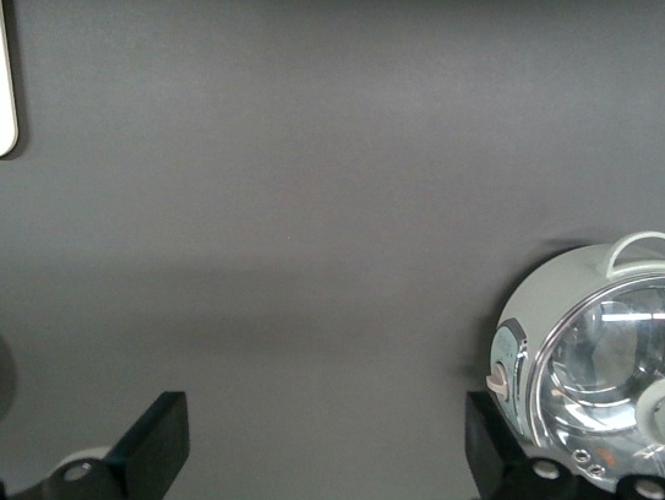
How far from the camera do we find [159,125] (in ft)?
1.76

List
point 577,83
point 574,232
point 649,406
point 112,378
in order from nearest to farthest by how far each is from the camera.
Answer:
1. point 649,406
2. point 577,83
3. point 574,232
4. point 112,378

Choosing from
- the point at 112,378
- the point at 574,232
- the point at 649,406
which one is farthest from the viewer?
the point at 112,378

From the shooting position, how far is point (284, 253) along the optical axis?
56.1 centimetres

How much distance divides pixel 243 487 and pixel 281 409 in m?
0.13

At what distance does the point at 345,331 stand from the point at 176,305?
0.683ft

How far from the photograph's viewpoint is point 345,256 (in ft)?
1.83

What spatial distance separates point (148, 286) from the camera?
1.908 feet

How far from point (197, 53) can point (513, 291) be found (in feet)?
1.47

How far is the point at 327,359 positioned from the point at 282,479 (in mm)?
183

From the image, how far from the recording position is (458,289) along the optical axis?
556 mm

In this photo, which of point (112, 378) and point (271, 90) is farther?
point (112, 378)

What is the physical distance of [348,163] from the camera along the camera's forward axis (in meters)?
0.53

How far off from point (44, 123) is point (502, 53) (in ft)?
1.70

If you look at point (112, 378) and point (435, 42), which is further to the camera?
point (112, 378)

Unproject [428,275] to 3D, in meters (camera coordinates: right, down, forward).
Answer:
(0.112, 0.029, 0.555)

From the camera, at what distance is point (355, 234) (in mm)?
550

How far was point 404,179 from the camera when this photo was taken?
532 mm

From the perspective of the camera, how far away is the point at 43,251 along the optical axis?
0.58 meters

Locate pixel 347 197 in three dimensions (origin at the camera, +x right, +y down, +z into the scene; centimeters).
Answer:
(1.7, -5.9, 54.1)

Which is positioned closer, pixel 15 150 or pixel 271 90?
pixel 271 90

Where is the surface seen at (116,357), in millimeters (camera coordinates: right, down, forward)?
(-271, 135, 606)

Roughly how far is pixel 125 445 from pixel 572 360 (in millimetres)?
525
